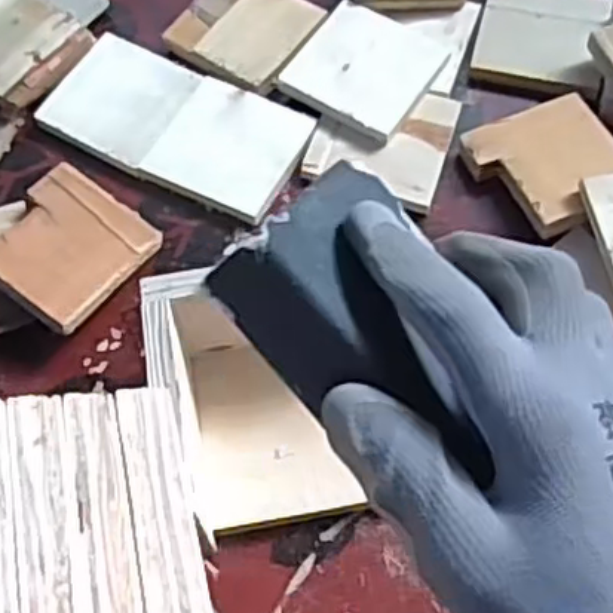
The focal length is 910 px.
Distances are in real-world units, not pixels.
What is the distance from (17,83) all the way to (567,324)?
0.467 m

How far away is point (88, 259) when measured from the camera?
22.08 inches

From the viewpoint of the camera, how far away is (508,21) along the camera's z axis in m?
0.649

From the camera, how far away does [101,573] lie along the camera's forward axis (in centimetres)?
23.4

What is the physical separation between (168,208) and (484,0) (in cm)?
28.2

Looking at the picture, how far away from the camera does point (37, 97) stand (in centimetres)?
63.2

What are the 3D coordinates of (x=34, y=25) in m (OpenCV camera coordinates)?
(-0.195, -0.201, 0.645)

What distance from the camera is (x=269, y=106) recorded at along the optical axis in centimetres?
63.1

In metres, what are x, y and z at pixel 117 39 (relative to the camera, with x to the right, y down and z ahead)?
(-0.137, -0.195, 0.656)

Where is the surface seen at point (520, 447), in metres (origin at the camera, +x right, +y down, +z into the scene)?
(0.060, 0.039, 0.258)

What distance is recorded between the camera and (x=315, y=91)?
62.0 cm

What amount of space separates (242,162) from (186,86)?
0.074 m

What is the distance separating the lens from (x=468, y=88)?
2.112ft

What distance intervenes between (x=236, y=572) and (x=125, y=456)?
25.9cm

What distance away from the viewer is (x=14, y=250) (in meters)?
0.556

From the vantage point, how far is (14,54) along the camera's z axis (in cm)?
63.5
